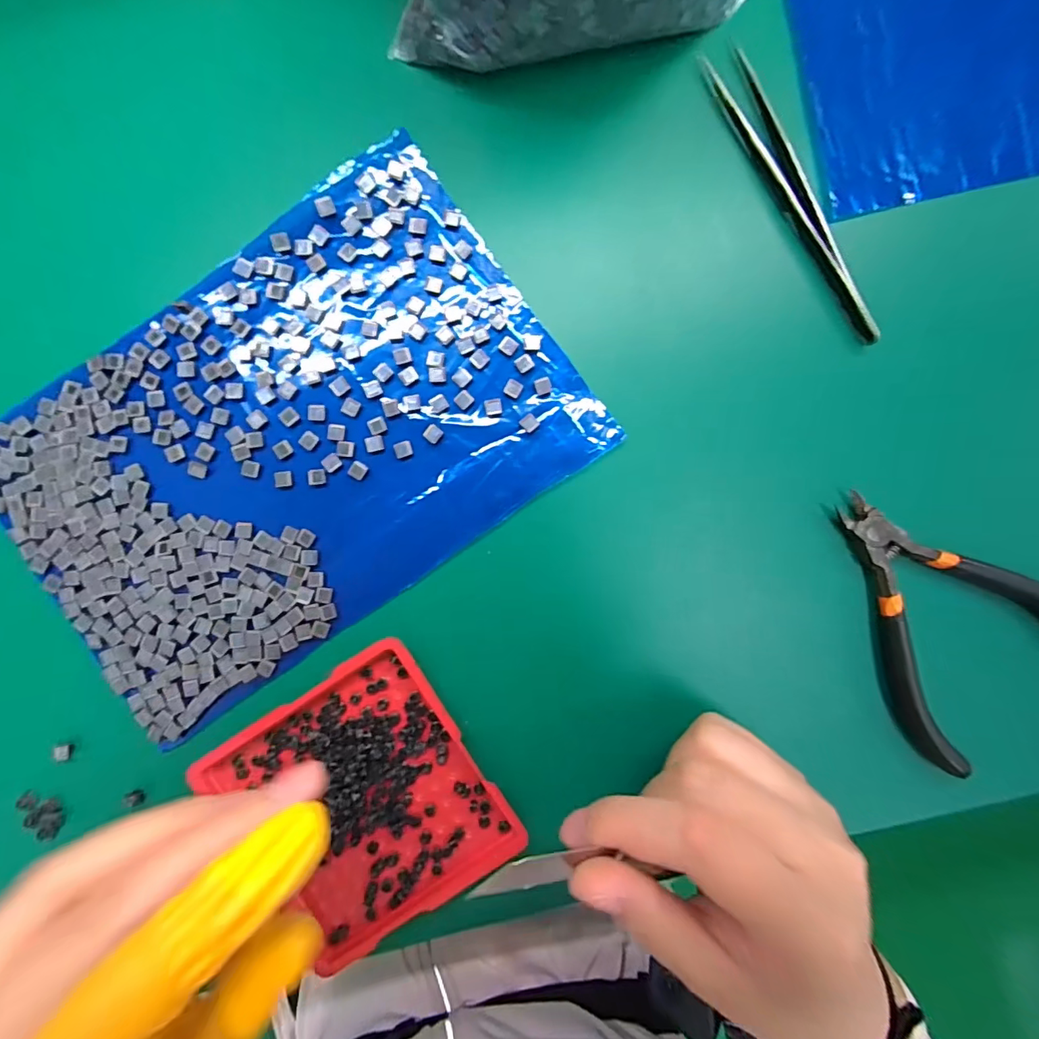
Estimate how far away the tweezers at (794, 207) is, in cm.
18.8
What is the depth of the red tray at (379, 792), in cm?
19.0
